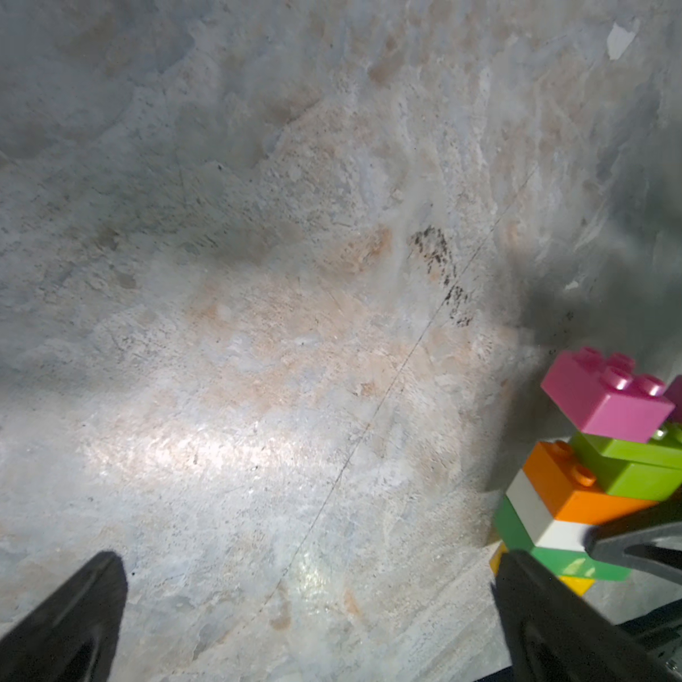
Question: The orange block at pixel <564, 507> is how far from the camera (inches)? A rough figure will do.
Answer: Around 7 inches

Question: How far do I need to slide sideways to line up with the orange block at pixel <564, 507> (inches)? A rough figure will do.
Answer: 5 inches right

